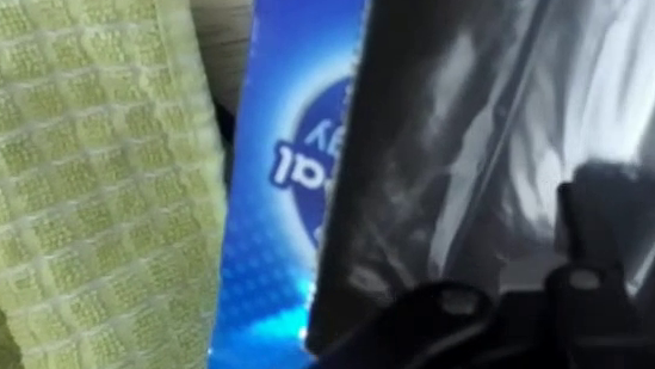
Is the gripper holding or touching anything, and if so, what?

The gripper is in front of a shiny black item, but it isn't clear whether it is touching it.

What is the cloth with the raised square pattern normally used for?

Drying or wiping things

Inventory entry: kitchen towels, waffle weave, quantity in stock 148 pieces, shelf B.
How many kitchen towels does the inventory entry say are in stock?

148 pieces

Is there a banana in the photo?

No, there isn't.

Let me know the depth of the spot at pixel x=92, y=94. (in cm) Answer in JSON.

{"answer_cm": 22.0}

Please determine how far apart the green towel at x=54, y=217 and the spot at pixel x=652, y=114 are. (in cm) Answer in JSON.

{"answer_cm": 14.6}

